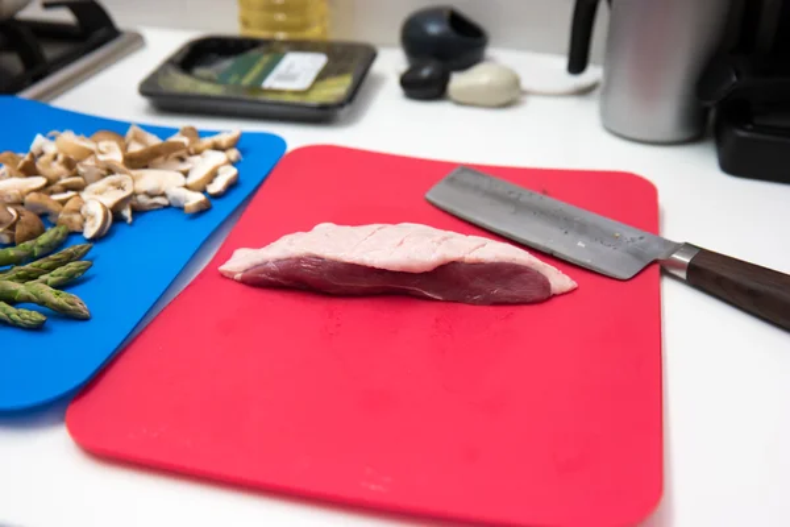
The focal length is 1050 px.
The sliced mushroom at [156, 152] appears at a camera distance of 68.4 cm.
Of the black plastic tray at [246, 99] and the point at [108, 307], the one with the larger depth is the black plastic tray at [246, 99].
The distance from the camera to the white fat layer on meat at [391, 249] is 57.8 cm.
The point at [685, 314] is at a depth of 57.7 cm.
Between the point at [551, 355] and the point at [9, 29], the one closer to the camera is the point at [551, 355].
